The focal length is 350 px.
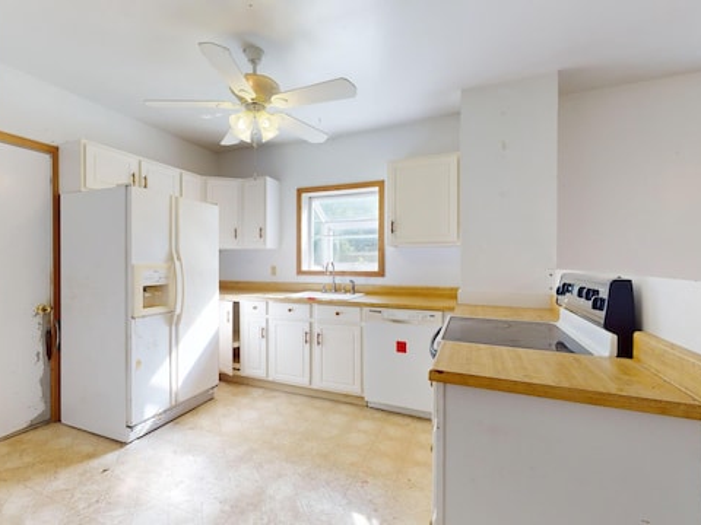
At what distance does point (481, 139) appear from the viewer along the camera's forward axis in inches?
107

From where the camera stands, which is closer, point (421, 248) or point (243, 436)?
point (243, 436)

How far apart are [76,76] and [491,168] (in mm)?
3029

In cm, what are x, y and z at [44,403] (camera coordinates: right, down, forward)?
(-226, 104, 231)

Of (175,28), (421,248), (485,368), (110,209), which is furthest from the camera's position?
(421,248)

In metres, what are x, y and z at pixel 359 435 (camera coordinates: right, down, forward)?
(0.04, 1.21, 2.46)

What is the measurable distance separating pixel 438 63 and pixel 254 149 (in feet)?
7.29

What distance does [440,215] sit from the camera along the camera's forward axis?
3.04m

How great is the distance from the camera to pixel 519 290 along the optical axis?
2.67 metres

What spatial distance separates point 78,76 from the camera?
222 cm

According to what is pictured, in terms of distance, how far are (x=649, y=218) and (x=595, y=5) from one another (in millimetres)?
1602

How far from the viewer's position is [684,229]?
8.95 feet

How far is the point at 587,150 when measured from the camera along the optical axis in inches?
114

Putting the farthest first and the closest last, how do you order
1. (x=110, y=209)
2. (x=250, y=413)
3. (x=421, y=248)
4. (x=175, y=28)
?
1. (x=421, y=248)
2. (x=250, y=413)
3. (x=110, y=209)
4. (x=175, y=28)

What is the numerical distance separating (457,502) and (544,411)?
1.27 ft

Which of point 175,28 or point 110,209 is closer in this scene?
point 175,28

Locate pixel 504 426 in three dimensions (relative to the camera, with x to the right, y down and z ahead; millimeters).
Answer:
(446, 490, 1102)

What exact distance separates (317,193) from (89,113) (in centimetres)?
215

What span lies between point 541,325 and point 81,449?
9.42 ft

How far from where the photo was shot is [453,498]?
1130 millimetres

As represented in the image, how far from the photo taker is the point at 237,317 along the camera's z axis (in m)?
3.48

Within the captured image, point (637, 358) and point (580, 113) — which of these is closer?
point (637, 358)

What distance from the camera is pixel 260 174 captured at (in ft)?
12.9
